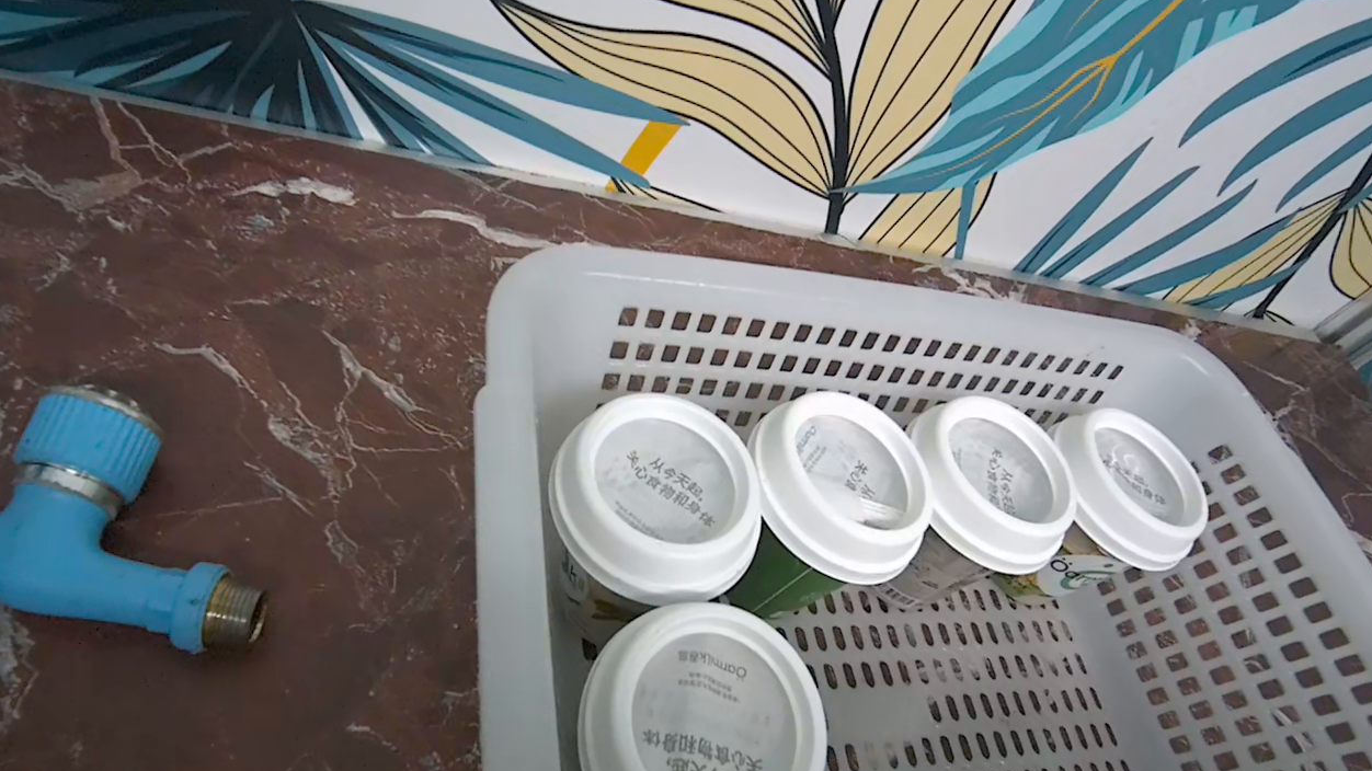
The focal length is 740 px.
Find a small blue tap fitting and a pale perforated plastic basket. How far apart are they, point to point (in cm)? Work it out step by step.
Small blue tap fitting: pixel (29, 556), depth ~ 23.2 cm
Pale perforated plastic basket: pixel (1197, 748), depth ~ 32.7 cm
Offset in the image plane ~ 45.1 cm
Depth offset = 32.7 - 23.2 = 9.5 cm
Total distance = sqrt(offset in the image plane**2 + depth offset**2) = sqrt(45.1**2 + 9.5**2) = 46.1 cm
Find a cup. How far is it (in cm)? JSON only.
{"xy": [700, 699], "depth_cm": 21.7}
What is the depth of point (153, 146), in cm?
36.2
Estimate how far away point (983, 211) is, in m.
0.532
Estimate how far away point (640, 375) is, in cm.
28.9
